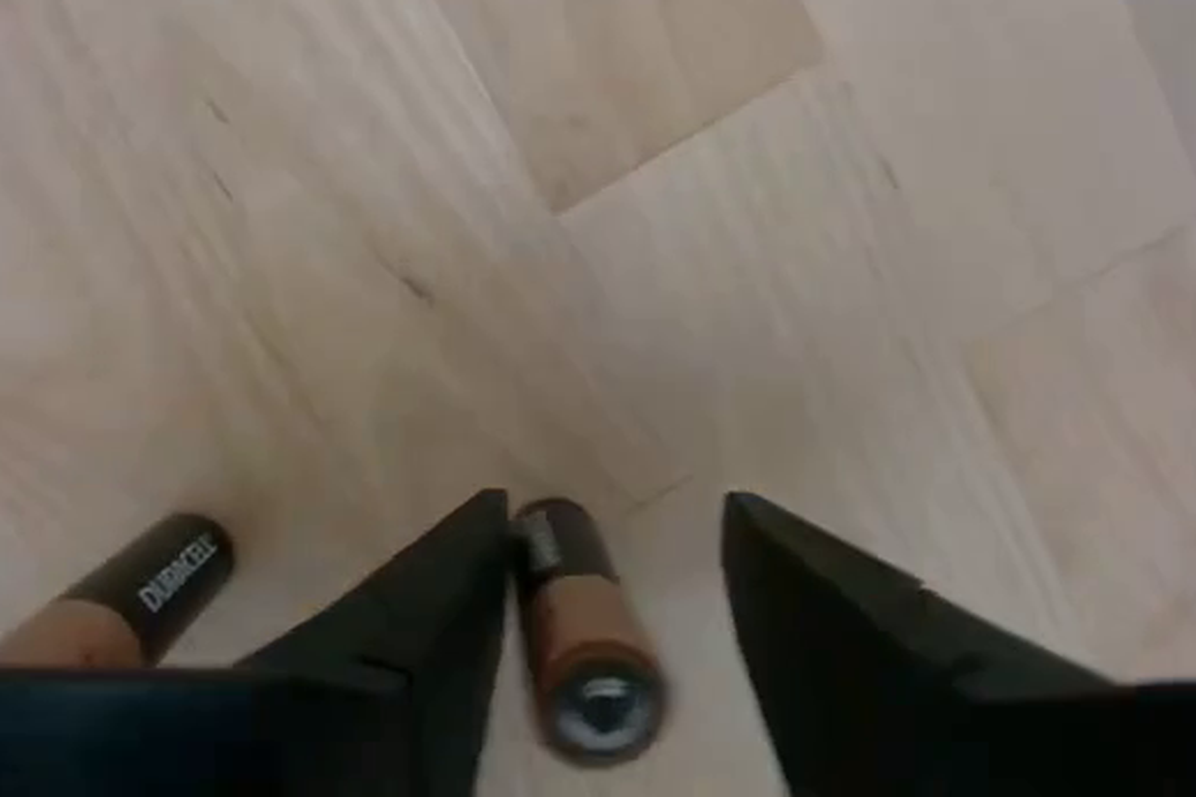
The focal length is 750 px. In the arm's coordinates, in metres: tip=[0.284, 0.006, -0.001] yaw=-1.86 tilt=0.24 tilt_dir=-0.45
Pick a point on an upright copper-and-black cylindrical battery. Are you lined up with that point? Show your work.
Upright copper-and-black cylindrical battery: at (577, 636)
Spot straight below the gripper: (617, 503)
Error right in the image ≈ -0.009 m
Error up in the image ≈ -0.004 m
Image right, in the arm's axes = (cos(yaw), sin(yaw)) = (cos(-1.86), sin(-1.86)) = (-0.285, -0.958)
Image up, in the arm's axes = (-sin(yaw), cos(yaw)) = (0.958, -0.285)
Move = error right · image right + error up · image up = -0.009 · (-0.285, -0.958) + (-0.004) · (0.958, -0.285) = (-0.001, 0.010) m
Goal = tip + move = (0.284, 0.006) + (-0.001, 0.010) = (0.283, 0.016) m
Length of the move = √((-0.001)² + 0.010²) = 0.010 m
Lined up (within 0.02 m)? 0.010 < 0.02, so yes
